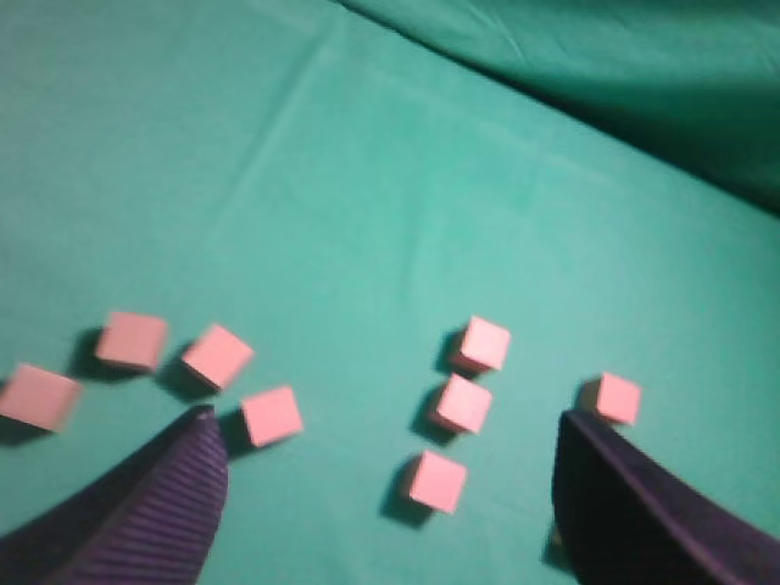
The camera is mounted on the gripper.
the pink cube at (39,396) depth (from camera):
332mm
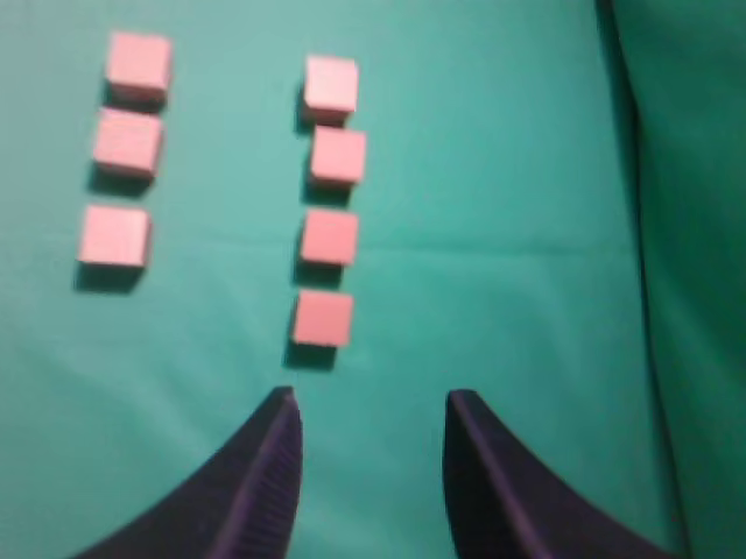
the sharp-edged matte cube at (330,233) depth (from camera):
338mm
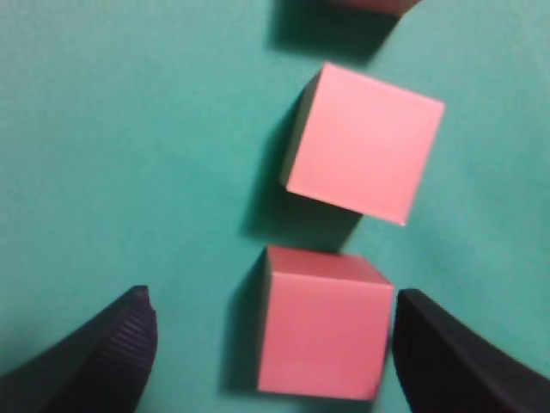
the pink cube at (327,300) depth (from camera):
105mm
